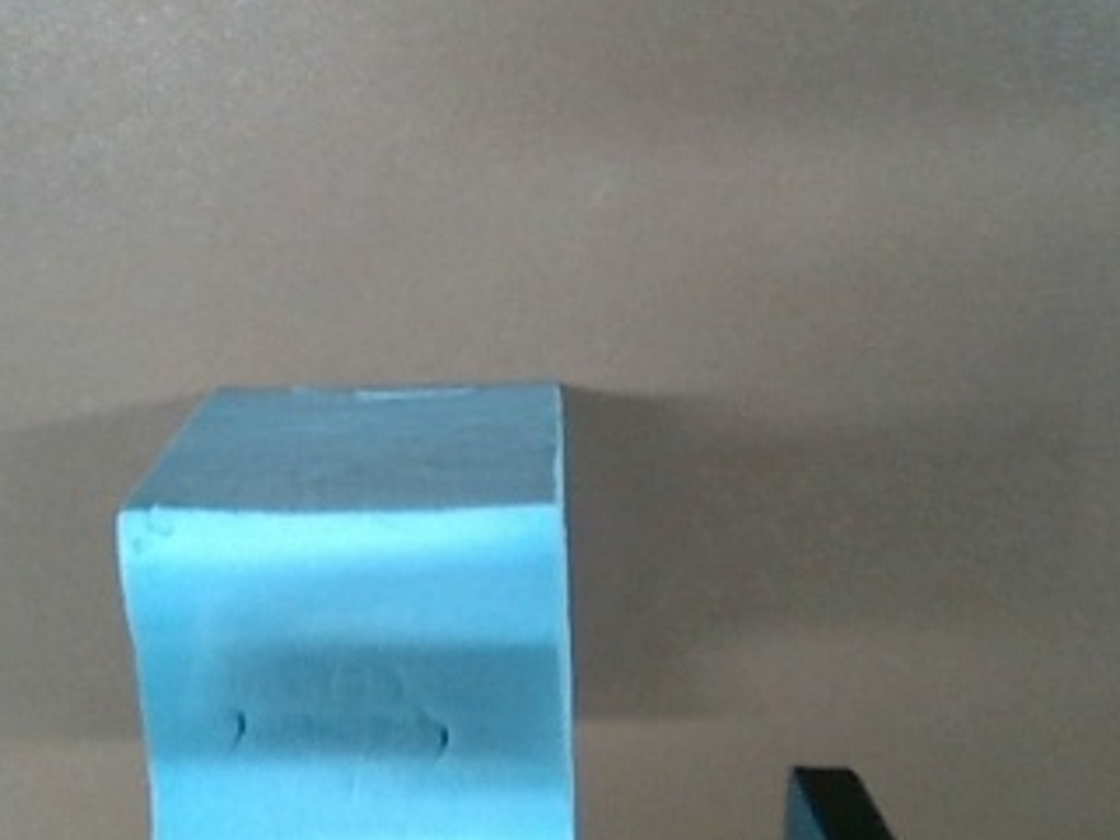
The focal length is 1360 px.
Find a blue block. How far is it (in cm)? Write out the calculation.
Pixel: (341, 554)
Opposite edges: (136, 646), (570, 639)
Apparent span = sqrt((570 - 136)^2 + (646 - 639)^2) = 434 px
True span: about 5.7 cm
Distance from the camera = focal length * true span / apparent span = 1360 * 5.7 / 434 = 17.9 cm
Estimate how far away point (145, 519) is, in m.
0.176
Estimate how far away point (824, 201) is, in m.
0.218
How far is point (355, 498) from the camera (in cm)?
17.9
